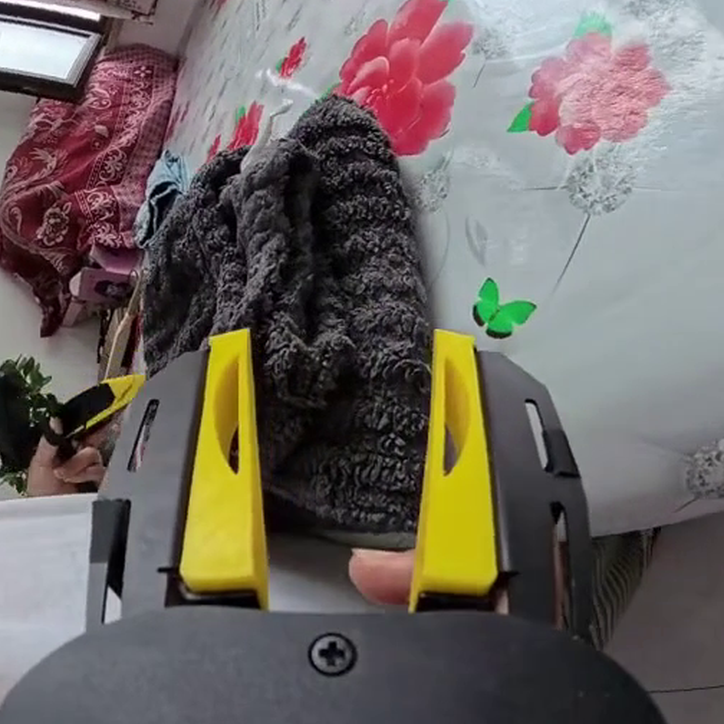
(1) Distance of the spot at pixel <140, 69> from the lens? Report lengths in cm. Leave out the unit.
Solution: 145.6
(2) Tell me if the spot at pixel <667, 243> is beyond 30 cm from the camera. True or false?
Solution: false
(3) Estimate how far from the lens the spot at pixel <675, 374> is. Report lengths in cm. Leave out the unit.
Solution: 15.0
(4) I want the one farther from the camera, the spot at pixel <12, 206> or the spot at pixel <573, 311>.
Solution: spot at pixel <12, 206>
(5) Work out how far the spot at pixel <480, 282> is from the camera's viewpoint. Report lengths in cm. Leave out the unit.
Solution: 23.8
